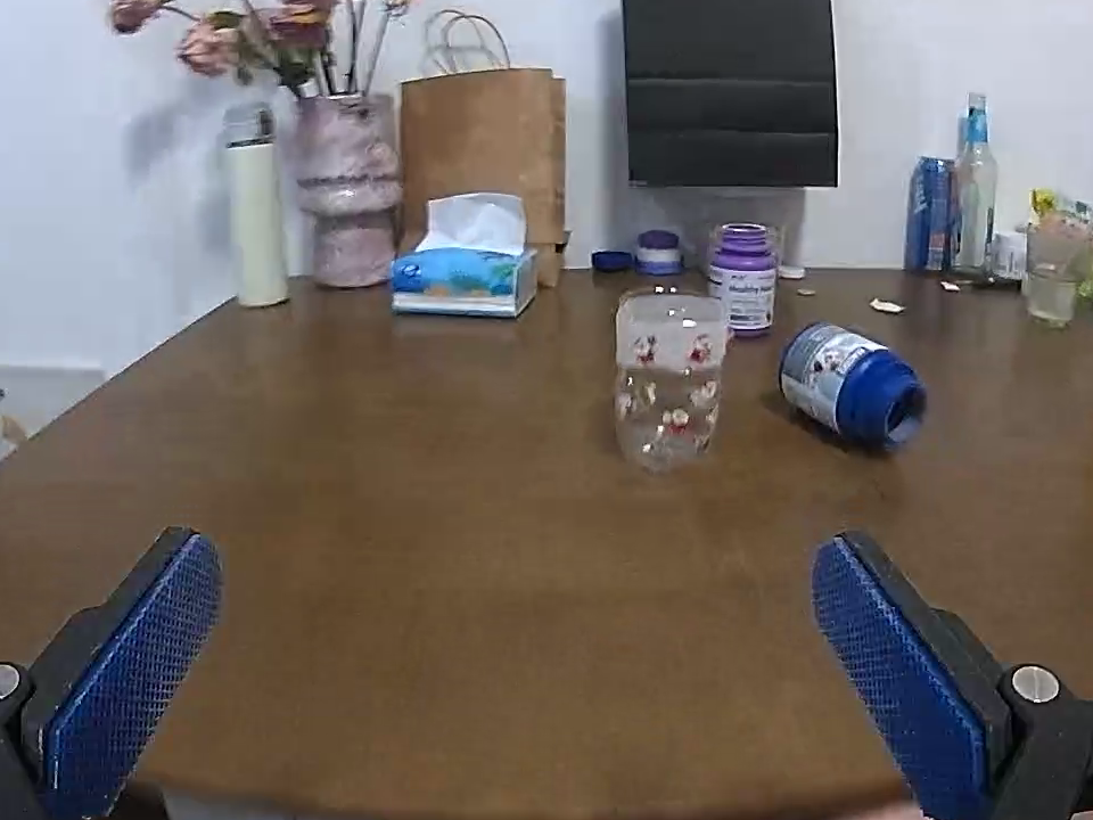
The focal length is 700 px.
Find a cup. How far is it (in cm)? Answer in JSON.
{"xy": [667, 337], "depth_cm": 36.9}
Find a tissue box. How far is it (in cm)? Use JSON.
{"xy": [440, 280], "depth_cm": 70.1}
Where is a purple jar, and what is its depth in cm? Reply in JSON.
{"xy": [744, 265], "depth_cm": 60.6}
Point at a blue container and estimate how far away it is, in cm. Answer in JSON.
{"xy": [838, 378], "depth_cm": 40.9}
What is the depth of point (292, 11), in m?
0.67
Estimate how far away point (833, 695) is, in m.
0.22
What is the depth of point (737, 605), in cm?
27.5
